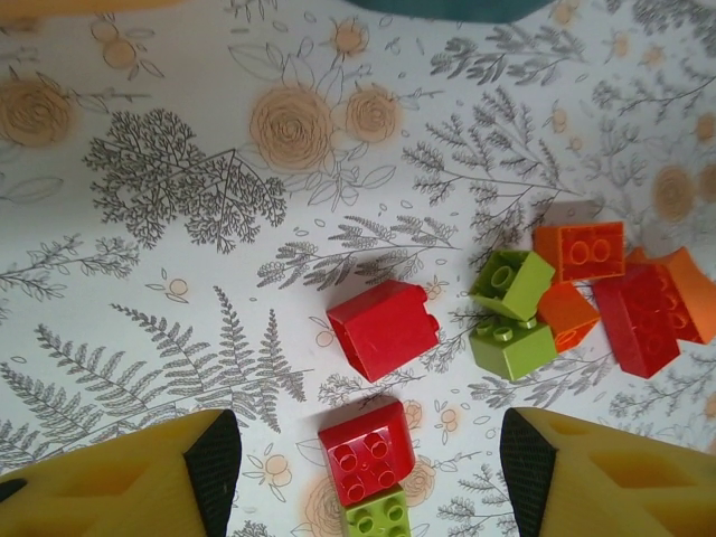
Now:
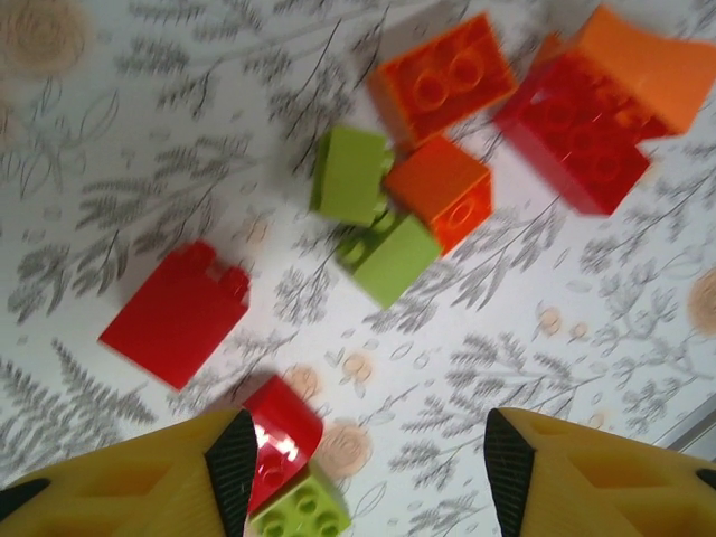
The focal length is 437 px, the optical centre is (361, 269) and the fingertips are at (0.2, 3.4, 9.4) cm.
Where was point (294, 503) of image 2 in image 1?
[384, 508]
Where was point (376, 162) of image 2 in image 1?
[544, 284]
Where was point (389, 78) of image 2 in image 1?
[561, 235]
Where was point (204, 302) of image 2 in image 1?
[416, 326]
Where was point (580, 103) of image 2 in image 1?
[652, 297]
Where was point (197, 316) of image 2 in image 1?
[408, 333]
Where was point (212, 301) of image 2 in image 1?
[419, 327]
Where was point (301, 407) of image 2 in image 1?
[406, 434]
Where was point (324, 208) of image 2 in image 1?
[506, 299]
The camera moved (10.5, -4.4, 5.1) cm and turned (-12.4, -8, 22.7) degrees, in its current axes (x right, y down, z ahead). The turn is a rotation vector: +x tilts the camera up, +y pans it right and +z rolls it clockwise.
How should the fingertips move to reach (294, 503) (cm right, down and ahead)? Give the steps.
Same point in image 1: (384, 508)
Lens distortion: small
Corrected for the turn = (384, 508) rotated by (12.4, 8, -22.7) degrees = (509, 367)
Disparity in x = 509 - 294 = 215 px
Pixels from centre = 509 - 361 = 148 px
Depth = (focal length * move right - pixels from centre * move ahead) / disparity = (437 * 10.5 - 148 * 5.1) / 215 = (4588.5 - 754.8) / 215 = 3833.7 / 215 = 17.8 cm
Right of the camera = (x - centre x) * depth / focal length = (294 - 361) * 17.8 / 437 = -2.7 cm
Down from the camera = (y - centre y) * depth / focal length = (503 - 269) * 17.8 / 437 = 9.5 cm
From the fingertips = (right, down, depth) - fingertips = (-2.7, 9.5, 17.8) - (0.2, 3.4, 9.4) = (-2.9, 6.1, 8.4) cm
Would closing now pinch that exact spot? no
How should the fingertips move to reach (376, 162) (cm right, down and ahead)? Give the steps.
Same point in image 1: (544, 284)
Lens distortion: small
Corrected for the turn = (544, 284) rotated by (12.4, 8, -22.7) degrees = (598, 95)
Disparity in x = 598 - 376 = 222 px
Pixels from centre = 598 - 361 = 237 px
Depth = (focal length * move right - pixels from centre * move ahead) / disparity = (437 * 10.5 - 237 * 5.1) / 222 = (4588.5 - 1208.7) / 222 = 3379.8 / 222 = 15.2 cm
Right of the camera = (x - centre x) * depth / focal length = (376 - 361) * 15.2 / 437 = 0.5 cm
Down from the camera = (y - centre y) * depth / focal length = (162 - 269) * 15.2 / 437 = -3.7 cm
From the fingertips = (right, down, depth) - fingertips = (0.5, -3.7, 15.2) - (0.2, 3.4, 9.4) = (0.3, -7.1, 5.8) cm
Would closing now pinch that exact spot? no
